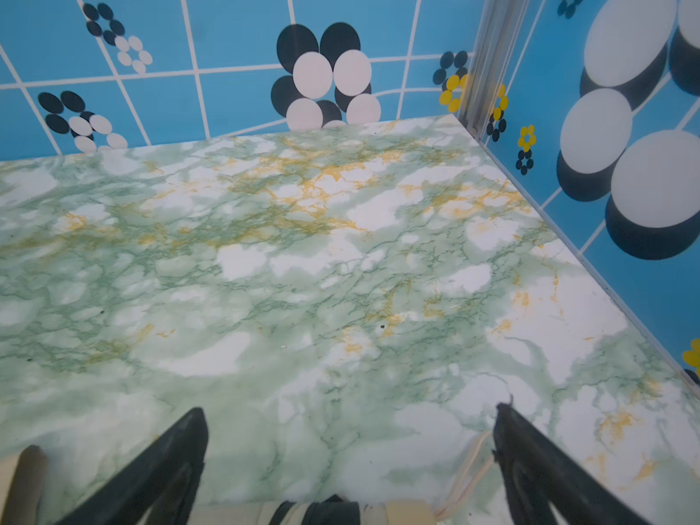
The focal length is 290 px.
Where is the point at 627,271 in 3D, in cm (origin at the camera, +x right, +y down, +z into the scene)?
(27.3, 0.8, 29.6)

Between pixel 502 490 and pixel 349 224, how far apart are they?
223 mm

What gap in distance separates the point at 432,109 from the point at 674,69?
0.965 feet

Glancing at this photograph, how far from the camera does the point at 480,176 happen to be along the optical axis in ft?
1.182

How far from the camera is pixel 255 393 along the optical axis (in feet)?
0.653

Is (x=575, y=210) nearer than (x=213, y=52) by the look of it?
Yes

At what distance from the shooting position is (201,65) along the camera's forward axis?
0.382m

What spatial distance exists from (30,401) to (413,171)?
388mm

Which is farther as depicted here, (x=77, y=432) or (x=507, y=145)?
(x=507, y=145)

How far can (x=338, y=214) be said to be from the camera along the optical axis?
1.020 feet

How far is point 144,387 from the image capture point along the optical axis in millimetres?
198

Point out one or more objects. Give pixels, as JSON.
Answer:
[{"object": "beige umbrella", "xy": [315, 514]}]

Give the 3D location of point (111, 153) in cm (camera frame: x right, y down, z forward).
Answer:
(-31.3, -13.4, 37.3)

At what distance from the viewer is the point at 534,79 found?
0.382 meters

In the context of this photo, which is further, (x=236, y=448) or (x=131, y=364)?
(x=131, y=364)

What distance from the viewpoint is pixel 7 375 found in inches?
7.85

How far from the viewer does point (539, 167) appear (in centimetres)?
39.1

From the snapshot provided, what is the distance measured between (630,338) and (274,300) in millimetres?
281
